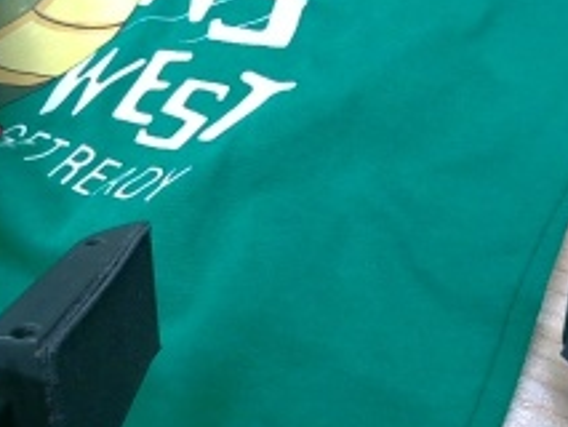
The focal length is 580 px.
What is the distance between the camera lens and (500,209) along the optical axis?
0.406ft

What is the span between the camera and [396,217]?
12.7 cm

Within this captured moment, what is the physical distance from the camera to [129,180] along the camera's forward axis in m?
0.15

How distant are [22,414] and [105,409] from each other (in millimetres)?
14

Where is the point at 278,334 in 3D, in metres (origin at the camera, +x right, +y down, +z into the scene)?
(-0.001, 0.024, 0.116)

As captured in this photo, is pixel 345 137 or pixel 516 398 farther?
pixel 345 137

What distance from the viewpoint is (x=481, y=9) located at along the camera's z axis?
164mm

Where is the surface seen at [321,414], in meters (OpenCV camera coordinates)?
(0.007, 0.037, 0.104)

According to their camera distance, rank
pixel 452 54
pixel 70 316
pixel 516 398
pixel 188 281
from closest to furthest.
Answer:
1. pixel 70 316
2. pixel 516 398
3. pixel 188 281
4. pixel 452 54

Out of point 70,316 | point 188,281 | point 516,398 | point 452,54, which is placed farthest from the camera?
point 452,54

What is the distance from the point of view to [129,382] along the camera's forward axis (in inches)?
3.34

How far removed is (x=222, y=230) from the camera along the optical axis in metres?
0.13

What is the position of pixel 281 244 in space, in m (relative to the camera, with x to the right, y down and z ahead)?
(0.000, 0.007, 0.128)

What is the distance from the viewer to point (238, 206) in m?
0.14

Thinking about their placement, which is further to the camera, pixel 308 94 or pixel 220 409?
pixel 308 94

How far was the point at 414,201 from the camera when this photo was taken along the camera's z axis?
5.08 inches

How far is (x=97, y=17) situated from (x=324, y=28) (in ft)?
0.26

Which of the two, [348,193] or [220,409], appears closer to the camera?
[220,409]

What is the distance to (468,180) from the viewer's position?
130 millimetres

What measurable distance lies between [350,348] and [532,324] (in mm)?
35

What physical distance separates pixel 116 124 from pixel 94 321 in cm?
9.9

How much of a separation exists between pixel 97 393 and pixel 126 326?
0.01 metres

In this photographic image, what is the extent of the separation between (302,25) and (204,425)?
118 mm
